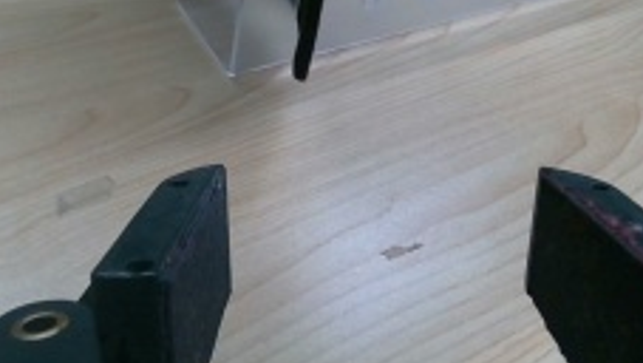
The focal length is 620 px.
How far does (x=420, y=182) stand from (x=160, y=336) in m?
0.214

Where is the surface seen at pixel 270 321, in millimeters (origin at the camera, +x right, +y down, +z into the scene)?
(-18, 50, 219)

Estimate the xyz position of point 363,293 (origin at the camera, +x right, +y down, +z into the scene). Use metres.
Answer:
(0.016, 0.043, 0.234)

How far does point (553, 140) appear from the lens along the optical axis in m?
0.315

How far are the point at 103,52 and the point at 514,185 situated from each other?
0.655ft

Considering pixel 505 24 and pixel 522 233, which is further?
pixel 505 24

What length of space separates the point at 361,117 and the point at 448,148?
45 mm

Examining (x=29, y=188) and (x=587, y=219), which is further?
(x=29, y=188)

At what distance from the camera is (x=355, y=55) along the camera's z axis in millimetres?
321

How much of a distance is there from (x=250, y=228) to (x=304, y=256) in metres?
0.024

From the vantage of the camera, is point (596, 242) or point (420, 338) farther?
point (420, 338)

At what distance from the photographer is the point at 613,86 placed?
0.356 m

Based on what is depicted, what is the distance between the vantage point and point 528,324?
9.52 inches

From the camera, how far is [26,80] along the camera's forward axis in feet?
0.848

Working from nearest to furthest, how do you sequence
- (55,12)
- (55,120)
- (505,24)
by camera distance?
1. (55,120)
2. (55,12)
3. (505,24)

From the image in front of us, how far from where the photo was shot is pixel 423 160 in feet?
0.931

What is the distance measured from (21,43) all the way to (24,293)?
0.124m

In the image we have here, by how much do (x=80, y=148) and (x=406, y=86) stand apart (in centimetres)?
16.0

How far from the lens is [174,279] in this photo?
2.83 inches

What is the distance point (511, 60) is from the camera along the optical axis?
349 mm

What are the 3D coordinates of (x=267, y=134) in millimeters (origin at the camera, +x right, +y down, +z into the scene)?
(-24, -21, 272)

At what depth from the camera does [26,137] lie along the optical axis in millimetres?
241

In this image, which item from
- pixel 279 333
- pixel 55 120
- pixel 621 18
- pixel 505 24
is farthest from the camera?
pixel 621 18
